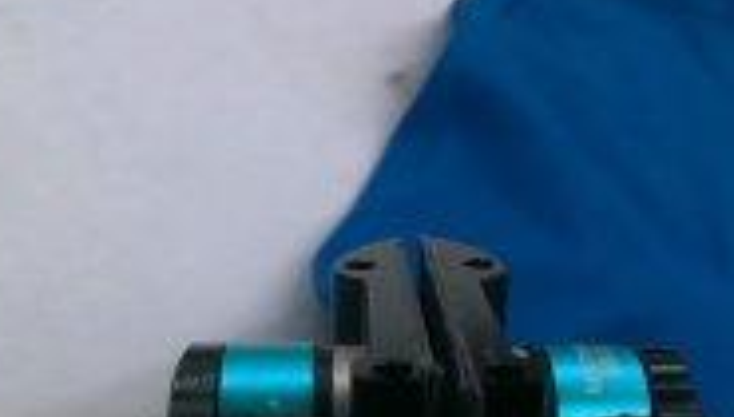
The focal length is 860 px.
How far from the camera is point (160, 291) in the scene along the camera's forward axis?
0.140 meters

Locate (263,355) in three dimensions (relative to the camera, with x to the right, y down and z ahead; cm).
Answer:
(-1.1, 1.6, 9.0)

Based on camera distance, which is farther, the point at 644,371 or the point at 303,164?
the point at 303,164

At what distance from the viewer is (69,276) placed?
136mm

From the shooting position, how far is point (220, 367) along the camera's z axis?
8.9 cm

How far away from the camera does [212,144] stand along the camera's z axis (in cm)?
16.6

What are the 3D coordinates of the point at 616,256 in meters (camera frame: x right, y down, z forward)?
(0.051, 0.010, 0.180)

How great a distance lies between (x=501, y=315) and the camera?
0.353 feet

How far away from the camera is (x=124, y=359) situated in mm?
130

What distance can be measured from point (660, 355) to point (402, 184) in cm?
8.9

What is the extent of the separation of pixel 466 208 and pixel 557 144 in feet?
0.103

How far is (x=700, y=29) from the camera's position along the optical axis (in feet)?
0.864

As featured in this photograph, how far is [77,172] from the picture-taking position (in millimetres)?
149

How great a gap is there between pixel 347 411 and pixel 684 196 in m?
0.144

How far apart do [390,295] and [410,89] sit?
0.340 ft

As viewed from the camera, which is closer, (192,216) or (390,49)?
(192,216)

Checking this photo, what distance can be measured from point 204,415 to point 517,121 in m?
0.123

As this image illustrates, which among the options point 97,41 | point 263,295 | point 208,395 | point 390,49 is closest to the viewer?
point 208,395

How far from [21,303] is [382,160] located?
7.8 centimetres

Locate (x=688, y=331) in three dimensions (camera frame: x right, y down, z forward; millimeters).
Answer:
(65, 25, 175)

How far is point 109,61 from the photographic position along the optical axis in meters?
0.169

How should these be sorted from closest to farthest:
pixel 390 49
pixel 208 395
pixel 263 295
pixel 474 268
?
pixel 208 395 < pixel 474 268 < pixel 263 295 < pixel 390 49
